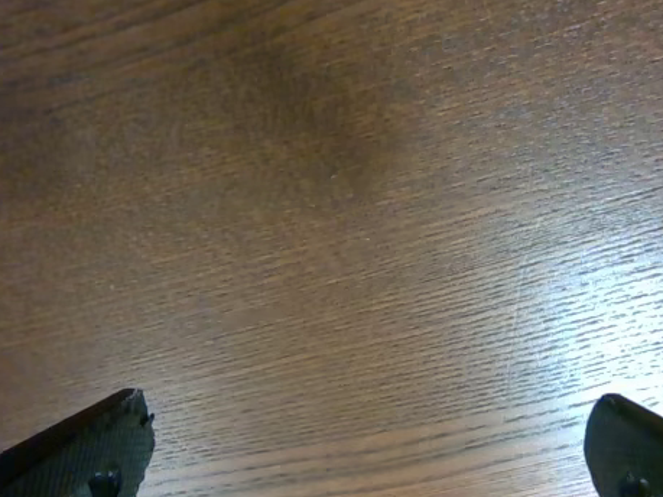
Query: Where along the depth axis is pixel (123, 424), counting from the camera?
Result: 0.088 m
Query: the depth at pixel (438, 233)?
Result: 0.153 m
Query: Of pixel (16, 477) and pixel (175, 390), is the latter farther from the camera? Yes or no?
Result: yes
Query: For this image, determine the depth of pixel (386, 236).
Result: 0.155 m
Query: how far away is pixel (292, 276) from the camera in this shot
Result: 0.163 m
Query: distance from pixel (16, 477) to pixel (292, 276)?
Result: 0.105 m
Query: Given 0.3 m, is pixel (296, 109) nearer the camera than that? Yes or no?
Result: yes
